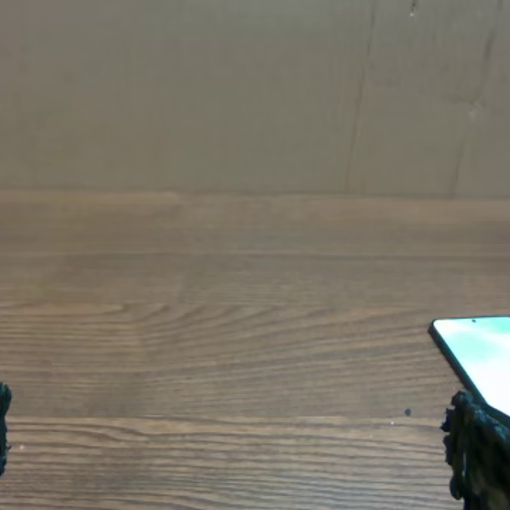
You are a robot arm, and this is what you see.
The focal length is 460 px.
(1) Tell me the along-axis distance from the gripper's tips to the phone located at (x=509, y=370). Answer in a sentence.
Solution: The gripper's remaining advance to be level with the phone located at (x=509, y=370) is 0.191 m.
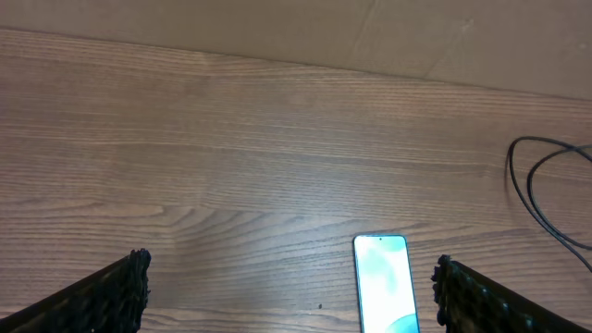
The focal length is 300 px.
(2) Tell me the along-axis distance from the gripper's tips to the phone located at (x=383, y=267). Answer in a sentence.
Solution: The gripper's remaining advance to be level with the phone located at (x=383, y=267) is 0.232 m.
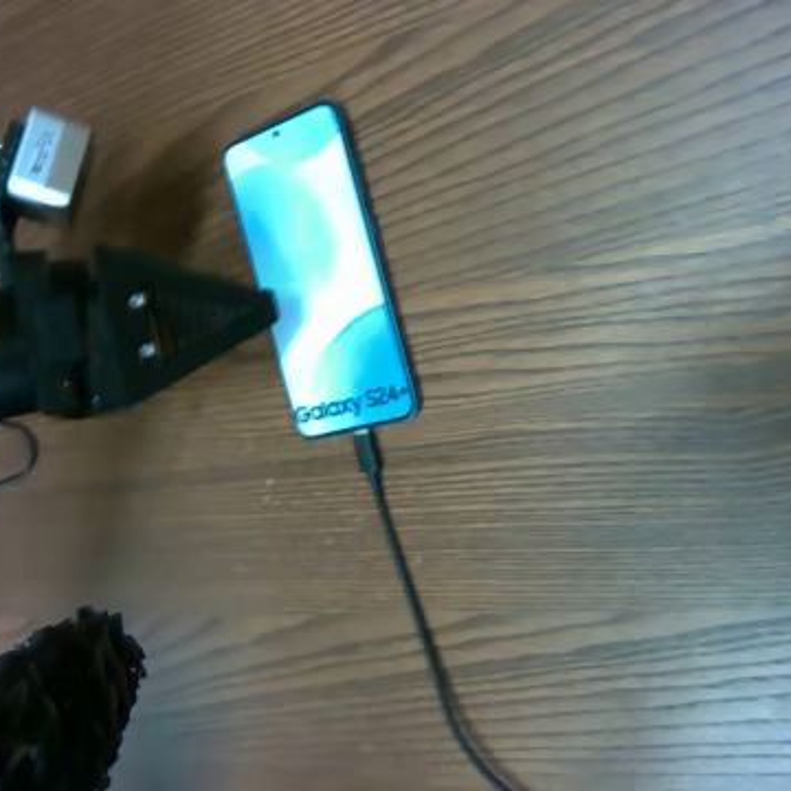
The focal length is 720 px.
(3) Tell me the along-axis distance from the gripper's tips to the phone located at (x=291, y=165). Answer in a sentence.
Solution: The gripper's remaining advance to be level with the phone located at (x=291, y=165) is 0.293 m.
